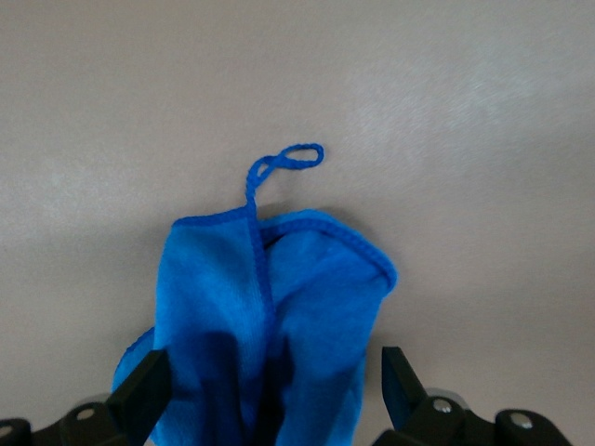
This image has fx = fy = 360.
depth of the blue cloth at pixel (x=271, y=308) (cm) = 14.4
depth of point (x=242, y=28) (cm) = 16.2
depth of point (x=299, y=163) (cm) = 16.8
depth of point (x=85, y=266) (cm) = 18.2
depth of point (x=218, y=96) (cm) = 16.7
